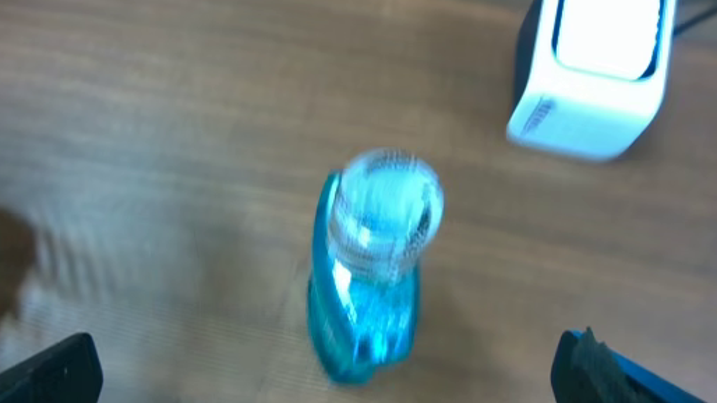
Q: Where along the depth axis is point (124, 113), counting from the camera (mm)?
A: 337
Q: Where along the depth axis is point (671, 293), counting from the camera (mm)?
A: 317
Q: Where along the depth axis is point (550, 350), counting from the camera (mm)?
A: 292
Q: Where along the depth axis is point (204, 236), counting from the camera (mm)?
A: 301
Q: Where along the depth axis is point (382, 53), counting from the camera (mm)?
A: 390
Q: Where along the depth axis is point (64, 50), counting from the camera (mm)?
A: 358
